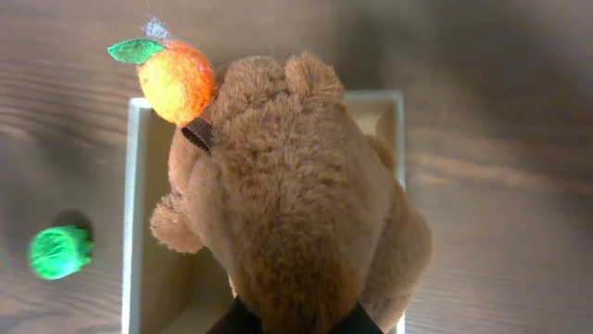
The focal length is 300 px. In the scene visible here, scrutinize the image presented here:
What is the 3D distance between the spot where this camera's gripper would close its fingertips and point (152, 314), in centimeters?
19.2

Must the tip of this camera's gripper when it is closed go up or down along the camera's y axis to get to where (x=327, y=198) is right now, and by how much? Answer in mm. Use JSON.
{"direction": "up", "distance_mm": 28}

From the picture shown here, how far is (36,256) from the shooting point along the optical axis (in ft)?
0.988

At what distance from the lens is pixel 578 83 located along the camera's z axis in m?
0.269

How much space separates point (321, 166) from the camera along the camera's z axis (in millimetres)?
68

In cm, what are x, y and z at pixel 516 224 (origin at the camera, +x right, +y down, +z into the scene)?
(20.2, 5.4, 27.0)

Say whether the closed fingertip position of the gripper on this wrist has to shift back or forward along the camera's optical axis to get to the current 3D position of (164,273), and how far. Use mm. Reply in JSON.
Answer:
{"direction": "forward", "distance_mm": 148}

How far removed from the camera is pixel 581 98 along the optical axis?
0.268 metres

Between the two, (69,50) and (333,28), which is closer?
(333,28)

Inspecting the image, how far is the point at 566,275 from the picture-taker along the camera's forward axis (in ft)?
0.863

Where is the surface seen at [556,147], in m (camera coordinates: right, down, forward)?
(0.237, -0.017, 0.269)

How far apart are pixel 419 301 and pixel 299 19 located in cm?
29.7

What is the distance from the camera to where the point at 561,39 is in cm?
27.2

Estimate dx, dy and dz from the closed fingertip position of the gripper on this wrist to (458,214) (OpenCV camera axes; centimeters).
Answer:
(15.3, 1.1, 18.2)

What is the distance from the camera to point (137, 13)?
1.076 ft

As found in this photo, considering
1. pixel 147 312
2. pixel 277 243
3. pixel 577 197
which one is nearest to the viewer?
pixel 277 243

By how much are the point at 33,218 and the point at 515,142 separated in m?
0.505

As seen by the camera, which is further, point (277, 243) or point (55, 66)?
point (55, 66)

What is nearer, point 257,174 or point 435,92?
point 257,174

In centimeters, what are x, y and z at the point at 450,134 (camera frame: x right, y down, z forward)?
(14.7, -2.9, 28.1)

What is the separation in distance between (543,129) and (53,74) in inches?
20.08

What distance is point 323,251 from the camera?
6.2cm

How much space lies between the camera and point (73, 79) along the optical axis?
33.5 centimetres

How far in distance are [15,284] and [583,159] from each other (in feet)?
1.931

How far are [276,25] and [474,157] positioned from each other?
23.2 centimetres

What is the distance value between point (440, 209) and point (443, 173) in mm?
33

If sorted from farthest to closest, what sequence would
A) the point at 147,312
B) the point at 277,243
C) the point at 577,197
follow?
the point at 577,197 → the point at 147,312 → the point at 277,243
